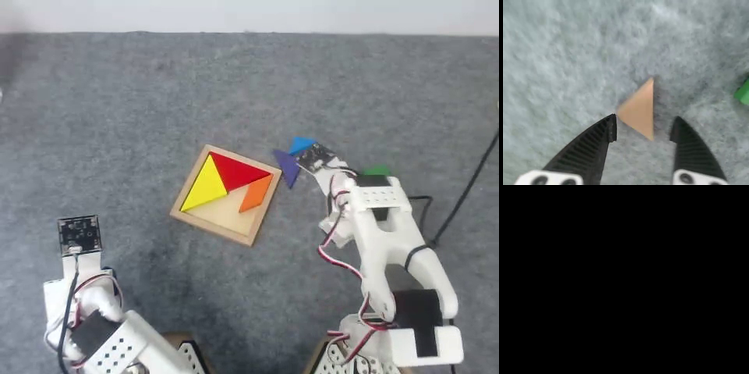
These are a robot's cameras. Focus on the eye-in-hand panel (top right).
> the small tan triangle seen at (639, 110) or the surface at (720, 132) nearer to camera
small tan triangle seen at (639, 110)
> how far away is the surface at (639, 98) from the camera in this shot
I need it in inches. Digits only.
4
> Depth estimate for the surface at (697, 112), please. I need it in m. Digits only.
0.13
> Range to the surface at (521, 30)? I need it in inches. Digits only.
4
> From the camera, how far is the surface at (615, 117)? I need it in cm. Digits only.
12
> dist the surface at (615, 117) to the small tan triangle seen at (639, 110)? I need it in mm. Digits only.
20
